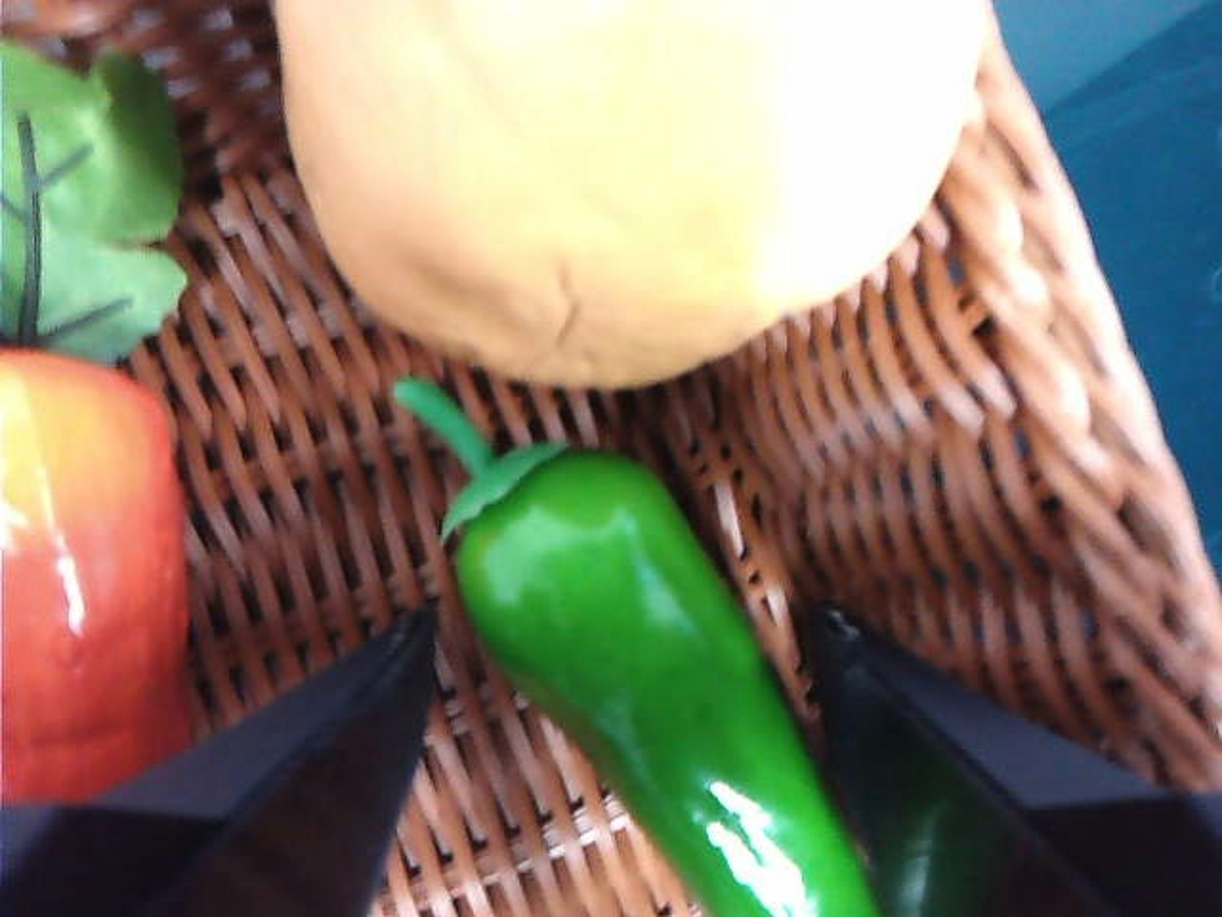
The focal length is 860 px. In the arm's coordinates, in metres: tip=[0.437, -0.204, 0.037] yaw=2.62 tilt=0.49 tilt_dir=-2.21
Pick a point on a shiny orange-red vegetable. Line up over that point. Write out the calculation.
Shiny orange-red vegetable: pixel (77, 575)
Going straight down, the gripper lands at: (625, 634)
Offset right in the picture ~ -0.068 m
Offset up in the picture ~ 0.010 m
Picture right, in the arm's axes = (cos(yaw), sin(yaw)) = (cos(2.62), sin(2.62)) = (-0.867, 0.498)
Picture up, in the arm's axes = (-sin(yaw), cos(yaw)) = (-0.498, -0.867)
Move = offset right * picture right + offset up * picture up = -0.068 * (-0.867, 0.498) + 0.010 * (-0.498, -0.867) = (0.054, -0.043) m
Goal = tip + move = (0.437, -0.204) + (0.054, -0.043) = (0.491, -0.247) m
Distance to move = sqrt(0.054**2 + (-0.043)**2) = 0.069 m
Already lined up (within 0.02 m)? 0.069 >= 0.02, so no
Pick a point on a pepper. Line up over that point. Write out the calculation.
Pepper: pixel (640, 677)
Going straight down, the gripper lands at: (625, 634)
Offset right in the picture ~ 0.002 m
Offset up in the picture ~ -0.005 m
Picture right, in the arm's axes = (cos(yaw), sin(yaw)) = (cos(2.62), sin(2.62)) = (-0.867, 0.498)
Picture up, in the arm's axes = (-sin(yaw), cos(yaw)) = (-0.498, -0.867)
Move = offset right * picture right + offset up * picture up = 0.002 * (-0.867, 0.498) + (-0.005) * (-0.498, -0.867) = (0.001, 0.005) m
Goal = tip + move = (0.437, -0.204) + (0.001, 0.005) = (0.438, -0.199) m
Distance to move = sqrt(0.001**2 + 0.005**2) = 0.005 m
Already lined up (within 0.02 m)? 0.005 < 0.02, so yes
